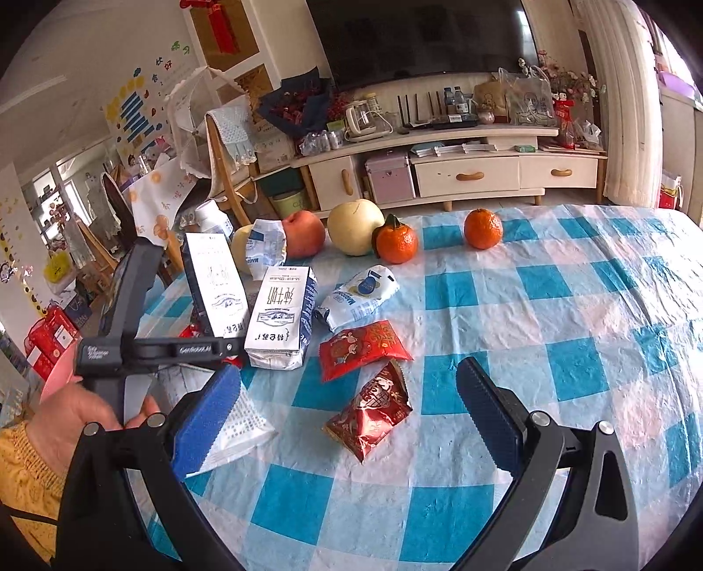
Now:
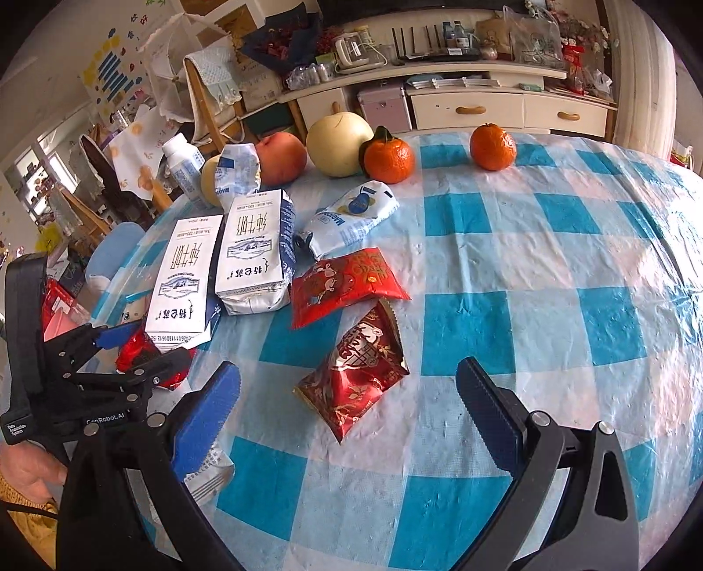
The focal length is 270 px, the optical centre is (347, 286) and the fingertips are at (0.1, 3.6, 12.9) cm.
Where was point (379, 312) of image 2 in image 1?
[390, 369]
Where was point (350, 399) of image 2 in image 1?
[369, 430]
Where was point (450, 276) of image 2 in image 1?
[444, 342]
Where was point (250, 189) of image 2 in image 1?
[276, 261]
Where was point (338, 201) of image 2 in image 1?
[350, 281]
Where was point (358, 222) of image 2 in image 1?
[365, 303]
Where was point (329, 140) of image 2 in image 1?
[347, 224]
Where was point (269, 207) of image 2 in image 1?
[297, 282]
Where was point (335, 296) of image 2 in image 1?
[356, 357]
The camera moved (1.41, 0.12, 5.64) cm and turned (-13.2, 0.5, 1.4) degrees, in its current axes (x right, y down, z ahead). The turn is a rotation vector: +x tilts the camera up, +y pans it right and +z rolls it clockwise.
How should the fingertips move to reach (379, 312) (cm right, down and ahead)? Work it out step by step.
Match in image 1: (390, 369)
Lens distortion: small
Without the rotation = (390, 369) rotated by (13.2, -0.5, -1.4) degrees = (387, 303)
Parallax in y = 303 - 312 = -9 px, too small to triangulate
Estimated depth ≈ 14.9 cm
Right of the camera = (x - centre x) × depth / focal length = (379 - 347) × 14.9 / 270 = 1.8 cm
Down from the camera = (y - centre y) × depth / focal length = (312 - 286) × 14.9 / 270 = 1.4 cm
Offset = (right, down, depth) - fingertips = (1.8, 1.4, 14.9) - (0.1, 3.6, 12.9) = (1.7, -2.2, 2.0) cm
Is that point where the fingertips would close? no
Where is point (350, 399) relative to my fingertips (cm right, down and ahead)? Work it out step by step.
Match in image 1: (369, 430)
Lens distortion: too large to triangulate
Estimated depth ≈ 12.5 cm
Right of the camera ≈ 0.2 cm
Down from the camera ≈ 5.5 cm
Offset = (right, down, depth) - fingertips = (0.2, 5.5, 12.5) - (0.1, 3.6, 12.9) = (0.1, 1.9, -0.4) cm
Is that point where the fingertips would close? maybe
